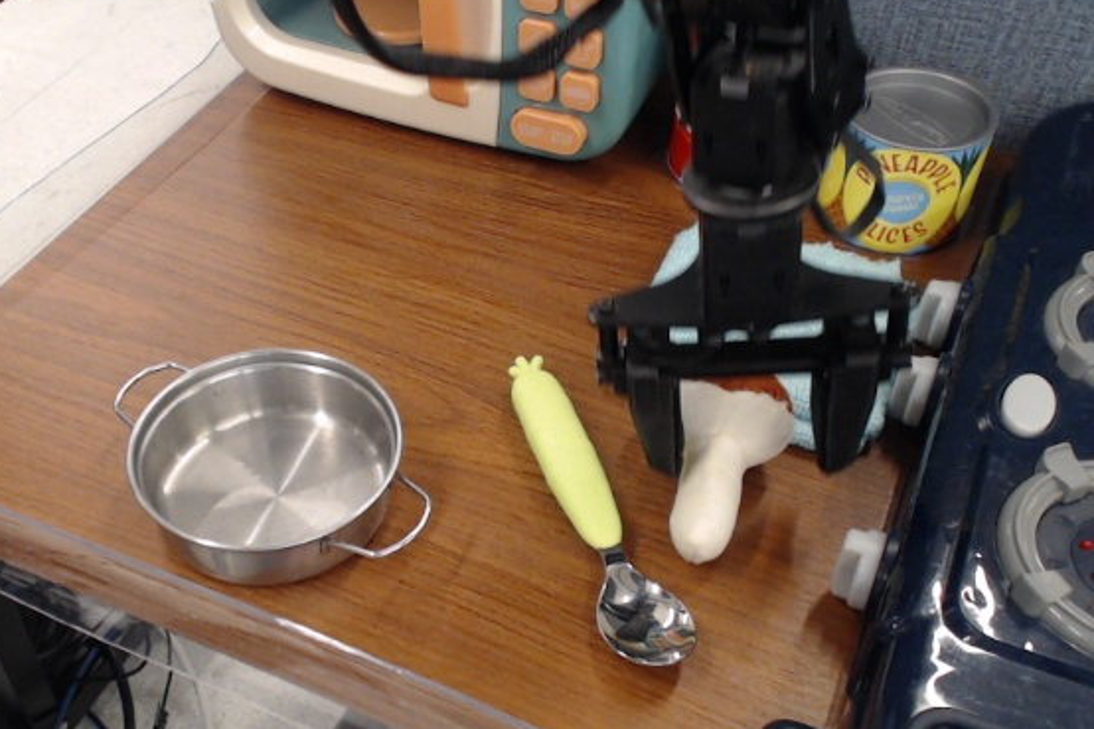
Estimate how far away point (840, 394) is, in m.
0.395
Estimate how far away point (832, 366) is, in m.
0.393
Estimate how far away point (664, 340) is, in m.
0.411
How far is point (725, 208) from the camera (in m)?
0.352
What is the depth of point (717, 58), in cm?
35.3
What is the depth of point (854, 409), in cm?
39.9
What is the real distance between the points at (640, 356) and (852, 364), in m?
0.068
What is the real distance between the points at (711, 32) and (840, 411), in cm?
13.1
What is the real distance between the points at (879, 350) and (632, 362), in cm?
7.9
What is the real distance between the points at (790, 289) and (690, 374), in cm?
4.8
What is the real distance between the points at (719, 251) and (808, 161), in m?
0.037
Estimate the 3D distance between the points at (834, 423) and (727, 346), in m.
0.044
